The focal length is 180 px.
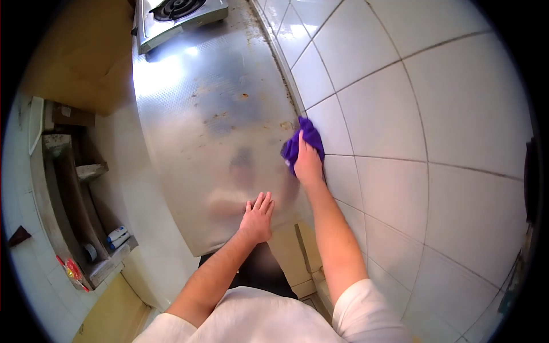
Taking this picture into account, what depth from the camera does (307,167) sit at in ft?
1.653

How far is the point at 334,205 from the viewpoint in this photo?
44.0 centimetres

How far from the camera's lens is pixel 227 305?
28.6 centimetres

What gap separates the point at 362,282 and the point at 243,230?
0.330 meters

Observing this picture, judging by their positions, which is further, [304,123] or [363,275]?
[304,123]

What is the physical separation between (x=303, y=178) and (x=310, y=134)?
13.3 cm

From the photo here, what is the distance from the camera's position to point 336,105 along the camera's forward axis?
0.363m

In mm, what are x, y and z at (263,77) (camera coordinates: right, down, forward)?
(-23, -353, 529)

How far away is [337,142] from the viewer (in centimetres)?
42.7

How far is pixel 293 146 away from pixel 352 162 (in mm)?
210

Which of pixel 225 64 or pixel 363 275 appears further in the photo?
pixel 225 64

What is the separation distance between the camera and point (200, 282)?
281 mm

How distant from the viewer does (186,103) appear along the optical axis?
508 millimetres

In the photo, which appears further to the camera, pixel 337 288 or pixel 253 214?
pixel 253 214

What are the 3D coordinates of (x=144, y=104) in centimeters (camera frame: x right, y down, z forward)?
(-46.3, -28.3, 47.8)

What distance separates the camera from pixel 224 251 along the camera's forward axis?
0.377m

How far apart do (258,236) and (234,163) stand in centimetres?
69.3

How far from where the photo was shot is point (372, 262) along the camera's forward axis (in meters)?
0.413

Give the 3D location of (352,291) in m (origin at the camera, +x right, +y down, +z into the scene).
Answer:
(0.152, 0.204, 0.253)

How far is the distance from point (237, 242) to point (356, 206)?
0.326 metres

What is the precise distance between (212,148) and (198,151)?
0.047 m
